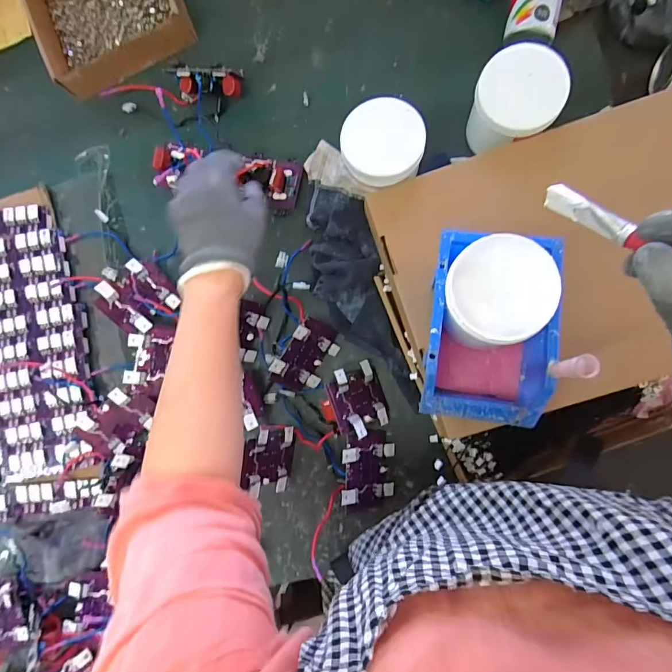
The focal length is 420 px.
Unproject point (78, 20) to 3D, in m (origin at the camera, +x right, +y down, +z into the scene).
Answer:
(-0.395, -0.484, 0.644)

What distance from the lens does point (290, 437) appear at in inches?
22.47

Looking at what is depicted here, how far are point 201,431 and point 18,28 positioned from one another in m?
0.783

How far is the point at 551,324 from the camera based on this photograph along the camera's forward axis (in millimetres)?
384

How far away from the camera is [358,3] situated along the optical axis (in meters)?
0.591

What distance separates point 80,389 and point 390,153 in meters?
0.543

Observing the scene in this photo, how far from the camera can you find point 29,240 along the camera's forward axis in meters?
0.642

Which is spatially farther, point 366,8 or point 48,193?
point 48,193

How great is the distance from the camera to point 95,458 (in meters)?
0.615

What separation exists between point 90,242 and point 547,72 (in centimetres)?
66.0

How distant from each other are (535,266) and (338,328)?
0.286 meters

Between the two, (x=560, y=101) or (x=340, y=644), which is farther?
(x=560, y=101)

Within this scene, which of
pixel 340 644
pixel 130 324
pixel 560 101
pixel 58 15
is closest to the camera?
pixel 340 644

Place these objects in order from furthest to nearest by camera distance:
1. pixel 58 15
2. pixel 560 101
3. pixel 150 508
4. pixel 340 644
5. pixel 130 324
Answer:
pixel 58 15 > pixel 130 324 > pixel 560 101 > pixel 150 508 > pixel 340 644

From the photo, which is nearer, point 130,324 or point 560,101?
point 560,101

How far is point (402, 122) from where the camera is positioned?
0.482 meters

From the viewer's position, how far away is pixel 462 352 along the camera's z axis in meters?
0.461

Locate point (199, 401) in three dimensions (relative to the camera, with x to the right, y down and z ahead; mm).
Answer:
(-116, 56, 356)

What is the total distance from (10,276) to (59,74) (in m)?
0.306

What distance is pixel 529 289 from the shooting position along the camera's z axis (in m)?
0.370

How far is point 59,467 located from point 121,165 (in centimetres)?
46.5

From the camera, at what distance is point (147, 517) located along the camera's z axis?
306mm

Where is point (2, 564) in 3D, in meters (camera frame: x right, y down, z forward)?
(-0.521, 0.357, 0.655)
